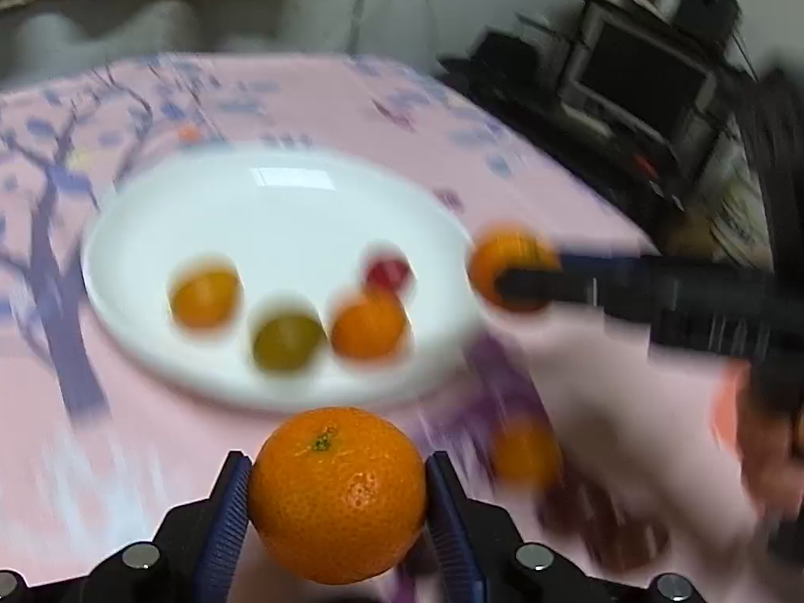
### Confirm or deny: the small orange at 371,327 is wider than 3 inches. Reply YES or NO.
NO

